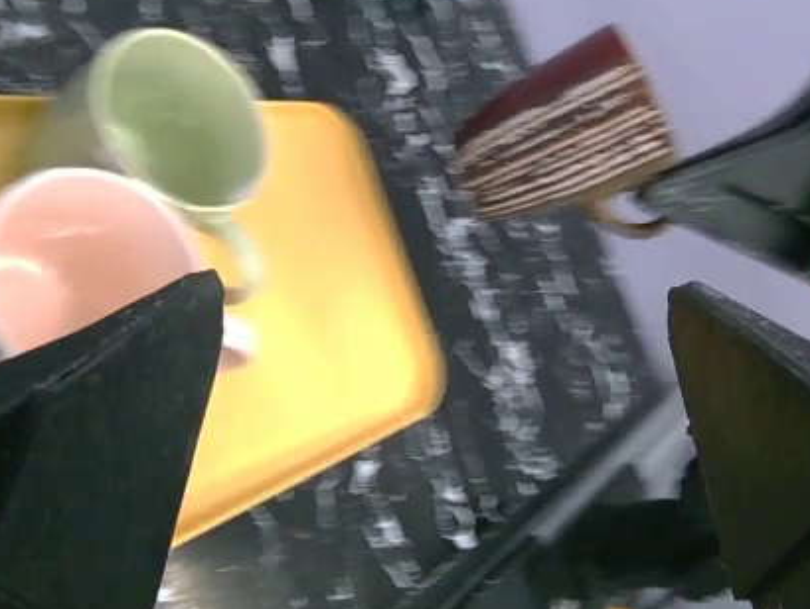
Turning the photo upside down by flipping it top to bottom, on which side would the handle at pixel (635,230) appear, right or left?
right
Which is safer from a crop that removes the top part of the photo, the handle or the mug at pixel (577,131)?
the handle
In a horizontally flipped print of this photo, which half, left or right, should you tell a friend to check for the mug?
left
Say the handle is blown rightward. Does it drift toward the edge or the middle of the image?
the edge
